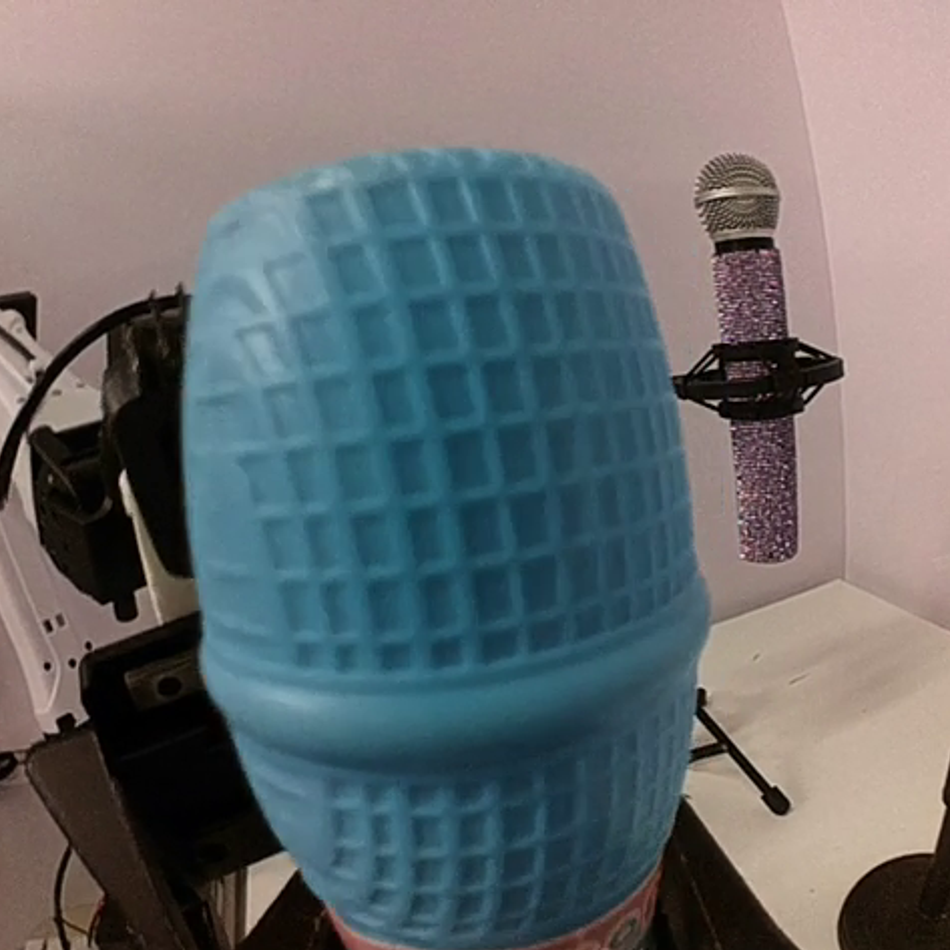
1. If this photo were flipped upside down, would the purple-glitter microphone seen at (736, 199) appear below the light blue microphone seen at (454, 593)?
yes
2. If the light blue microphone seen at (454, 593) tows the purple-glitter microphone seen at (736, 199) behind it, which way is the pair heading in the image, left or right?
left
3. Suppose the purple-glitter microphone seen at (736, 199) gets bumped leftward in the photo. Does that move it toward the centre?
yes
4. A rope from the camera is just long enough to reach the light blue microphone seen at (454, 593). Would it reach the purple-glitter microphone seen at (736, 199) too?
no
